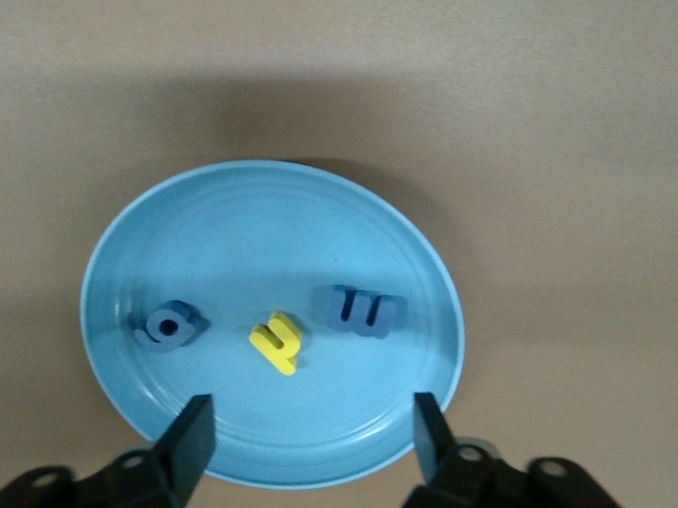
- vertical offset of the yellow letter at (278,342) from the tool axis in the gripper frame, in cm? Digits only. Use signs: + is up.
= 0.4
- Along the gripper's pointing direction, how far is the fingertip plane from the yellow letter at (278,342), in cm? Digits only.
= 6.6
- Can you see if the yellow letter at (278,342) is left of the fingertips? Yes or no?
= Yes.
